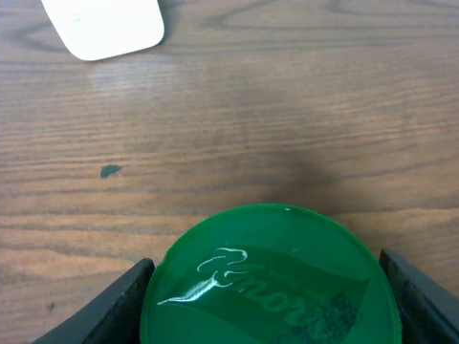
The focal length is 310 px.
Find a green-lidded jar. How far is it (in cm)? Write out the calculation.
Pixel: (269, 277)
Edges: (154, 274), (383, 274)
Size in the image = 383 - 154 = 229 px
Physical size ≈ 5.6 cm
Distance from the camera = focal length * physical size / size in the image = 310 * 5.6 / 229 = 7.6 cm
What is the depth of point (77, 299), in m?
0.191
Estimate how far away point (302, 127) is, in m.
0.264
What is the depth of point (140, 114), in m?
0.266
